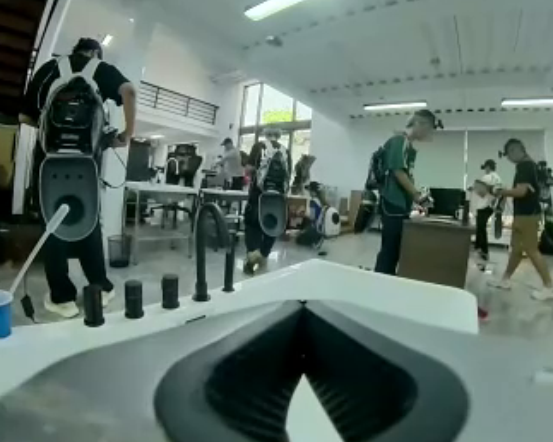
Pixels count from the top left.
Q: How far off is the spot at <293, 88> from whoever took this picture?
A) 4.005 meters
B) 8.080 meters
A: A)
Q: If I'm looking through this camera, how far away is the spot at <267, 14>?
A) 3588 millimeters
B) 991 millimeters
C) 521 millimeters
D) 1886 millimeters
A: D)
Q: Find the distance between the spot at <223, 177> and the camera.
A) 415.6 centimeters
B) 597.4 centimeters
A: A)
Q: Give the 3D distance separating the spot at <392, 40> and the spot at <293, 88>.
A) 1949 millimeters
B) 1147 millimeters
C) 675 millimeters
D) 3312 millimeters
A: A)
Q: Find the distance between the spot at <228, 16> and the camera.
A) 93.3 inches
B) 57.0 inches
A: A)
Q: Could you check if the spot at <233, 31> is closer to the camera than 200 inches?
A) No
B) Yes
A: B)
